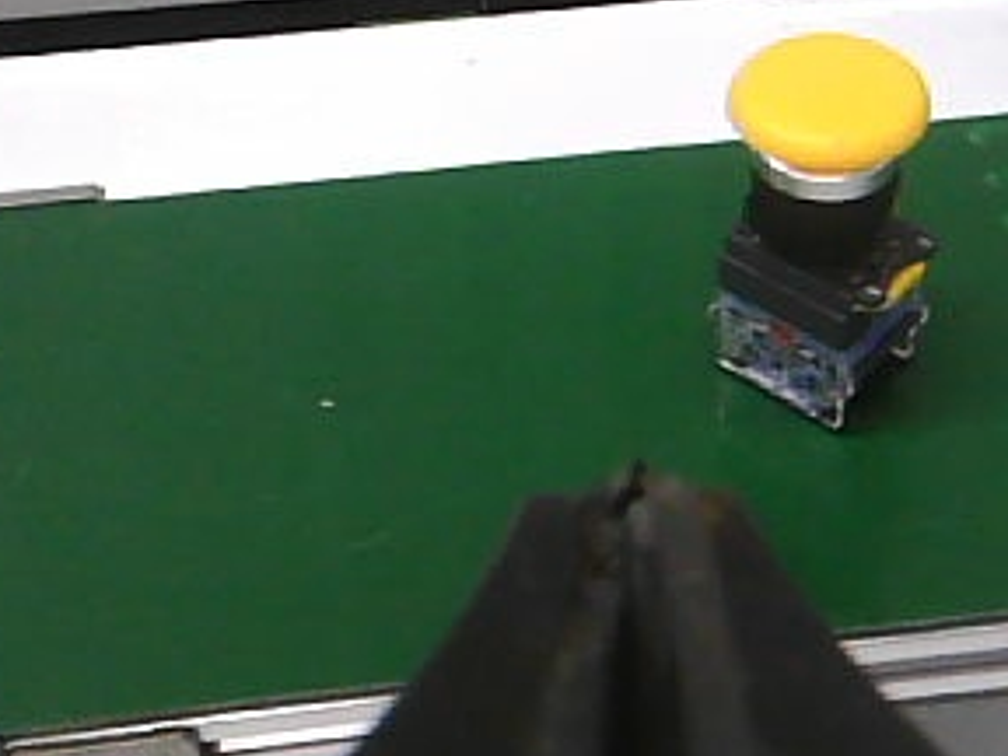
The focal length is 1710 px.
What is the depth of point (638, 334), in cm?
37.8
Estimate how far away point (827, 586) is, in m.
0.33
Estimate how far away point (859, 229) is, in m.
0.32
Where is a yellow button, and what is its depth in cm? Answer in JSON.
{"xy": [824, 99], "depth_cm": 31.3}
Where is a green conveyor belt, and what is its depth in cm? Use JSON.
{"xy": [85, 463], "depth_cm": 35.7}
